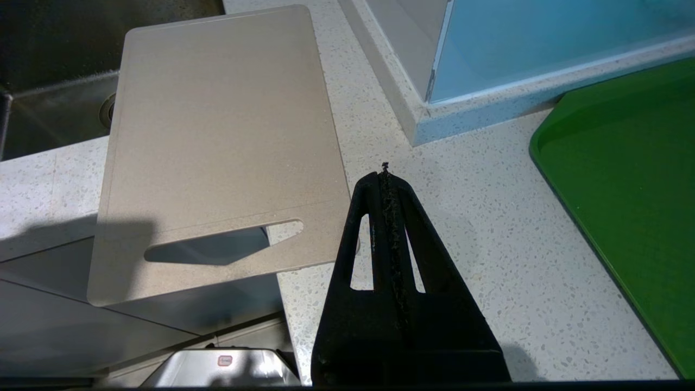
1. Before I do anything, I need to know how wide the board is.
25.7 cm.
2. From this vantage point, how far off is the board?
38.6 cm.
